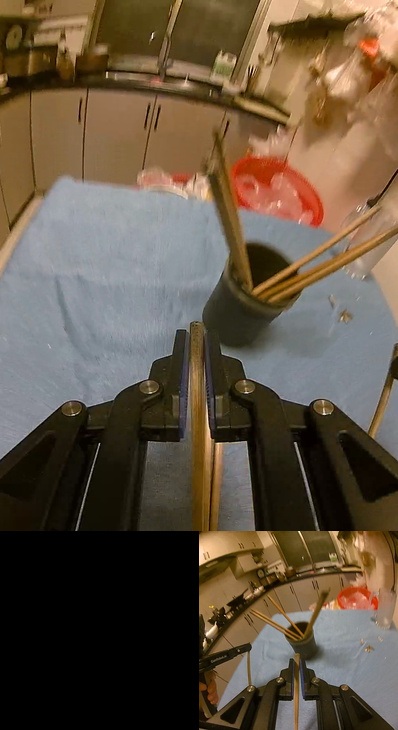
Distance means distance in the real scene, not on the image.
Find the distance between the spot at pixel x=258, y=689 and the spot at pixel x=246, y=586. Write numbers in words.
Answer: Two hundred three centimetres
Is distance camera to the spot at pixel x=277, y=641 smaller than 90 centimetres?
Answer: Yes
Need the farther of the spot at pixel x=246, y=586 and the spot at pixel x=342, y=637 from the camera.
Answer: The spot at pixel x=246, y=586
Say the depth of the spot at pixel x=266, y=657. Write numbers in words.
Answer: Thirty-six centimetres
